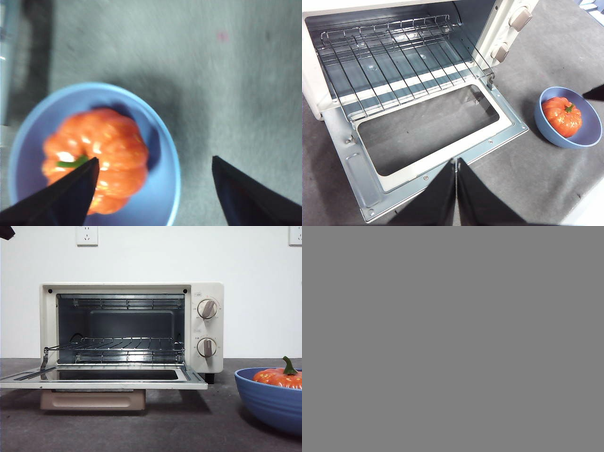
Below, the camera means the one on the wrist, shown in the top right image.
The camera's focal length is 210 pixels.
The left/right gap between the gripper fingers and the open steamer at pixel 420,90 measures 62 millimetres left.
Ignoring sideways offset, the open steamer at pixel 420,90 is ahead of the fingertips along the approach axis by 248 millimetres.
